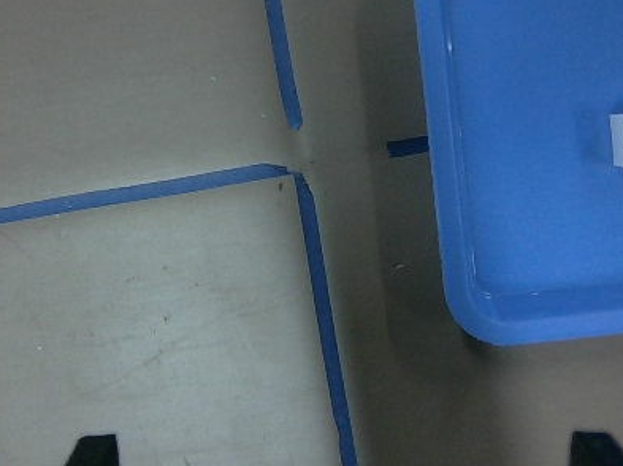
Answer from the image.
### In this image, is the blue tray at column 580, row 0 less than 30 centimeters from the tips of the fingers? True or false?
False

